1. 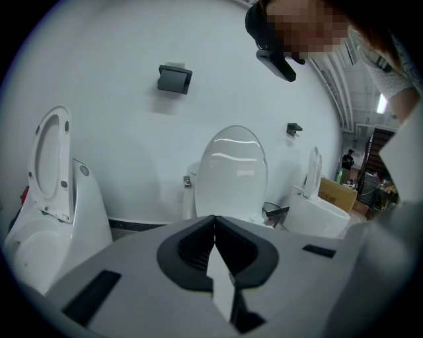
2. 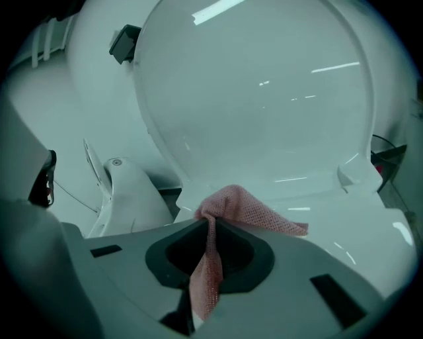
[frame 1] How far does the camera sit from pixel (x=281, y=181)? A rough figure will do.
1.01 m from the camera.
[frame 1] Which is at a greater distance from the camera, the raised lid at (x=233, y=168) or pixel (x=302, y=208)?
I think pixel (x=302, y=208).
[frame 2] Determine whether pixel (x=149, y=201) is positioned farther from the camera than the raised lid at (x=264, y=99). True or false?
True.
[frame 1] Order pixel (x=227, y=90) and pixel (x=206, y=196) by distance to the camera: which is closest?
Pixel (x=206, y=196) is closest.
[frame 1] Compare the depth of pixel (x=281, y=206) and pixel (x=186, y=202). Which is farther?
Pixel (x=281, y=206) is further.
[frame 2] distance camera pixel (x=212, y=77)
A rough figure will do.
Close to 0.10 m.
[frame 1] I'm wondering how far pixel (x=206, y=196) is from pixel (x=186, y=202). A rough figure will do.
The distance is about 0.09 m.
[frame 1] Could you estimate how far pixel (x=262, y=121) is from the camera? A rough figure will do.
The camera is 0.71 m from pixel (x=262, y=121).
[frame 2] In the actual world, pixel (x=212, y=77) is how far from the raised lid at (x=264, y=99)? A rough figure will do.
About 0.07 m.
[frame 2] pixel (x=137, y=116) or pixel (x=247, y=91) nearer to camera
Pretty sure it's pixel (x=247, y=91).
